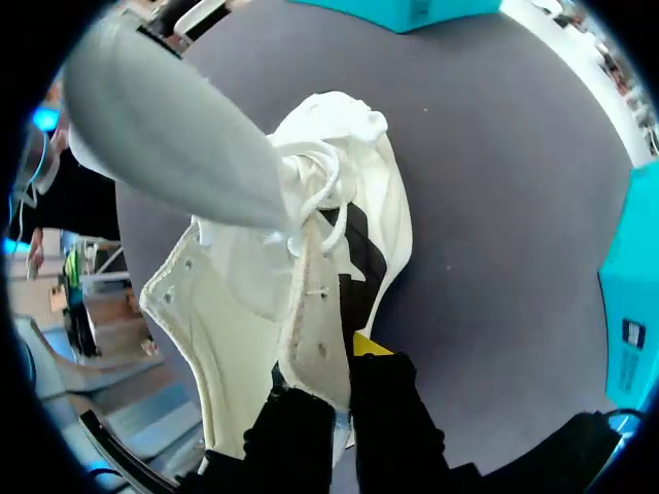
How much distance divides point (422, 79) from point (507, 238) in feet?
0.622

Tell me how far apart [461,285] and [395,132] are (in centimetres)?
15.5

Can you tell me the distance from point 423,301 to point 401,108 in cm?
18.8

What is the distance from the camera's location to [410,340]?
0.599 ft

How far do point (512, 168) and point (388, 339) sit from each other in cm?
21.0

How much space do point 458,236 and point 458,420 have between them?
21.4 cm

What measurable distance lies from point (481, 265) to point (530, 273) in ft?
0.206

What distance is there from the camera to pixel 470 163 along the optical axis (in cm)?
16.6

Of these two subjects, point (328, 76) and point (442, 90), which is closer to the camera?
point (442, 90)

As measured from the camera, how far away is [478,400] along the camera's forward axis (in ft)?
0.545

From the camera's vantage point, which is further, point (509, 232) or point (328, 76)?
point (328, 76)

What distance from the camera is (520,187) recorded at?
0.155 metres

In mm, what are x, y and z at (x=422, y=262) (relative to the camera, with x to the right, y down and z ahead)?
(68, 9, 179)

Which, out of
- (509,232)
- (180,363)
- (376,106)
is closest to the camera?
(509,232)

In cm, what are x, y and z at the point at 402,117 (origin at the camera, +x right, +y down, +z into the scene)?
(5.7, -13.3, 17.8)

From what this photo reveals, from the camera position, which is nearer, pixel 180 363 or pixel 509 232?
pixel 509 232

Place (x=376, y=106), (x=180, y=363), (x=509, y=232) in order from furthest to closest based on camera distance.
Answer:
(x=180, y=363)
(x=376, y=106)
(x=509, y=232)

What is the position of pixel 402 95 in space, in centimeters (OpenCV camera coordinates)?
(6.0, -16.5, 17.7)

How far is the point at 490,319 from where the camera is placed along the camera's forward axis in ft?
0.544

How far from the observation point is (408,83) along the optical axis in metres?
0.174

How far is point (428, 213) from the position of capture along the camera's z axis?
0.177m

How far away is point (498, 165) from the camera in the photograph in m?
0.160

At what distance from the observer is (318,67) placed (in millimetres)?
194
